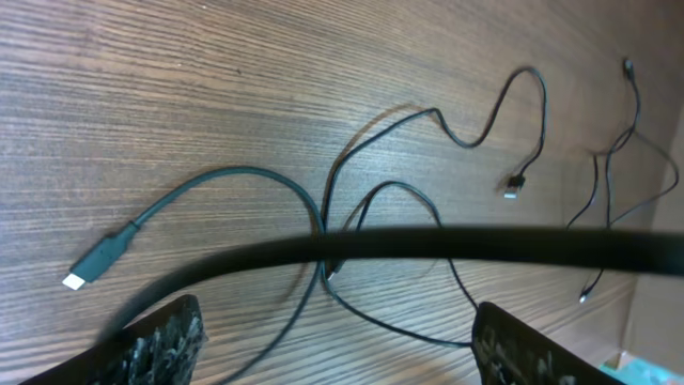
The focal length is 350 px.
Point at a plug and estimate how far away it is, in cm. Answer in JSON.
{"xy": [93, 263], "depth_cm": 17.0}
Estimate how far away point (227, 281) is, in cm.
21.4
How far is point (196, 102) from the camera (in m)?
0.185
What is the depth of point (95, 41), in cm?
15.7
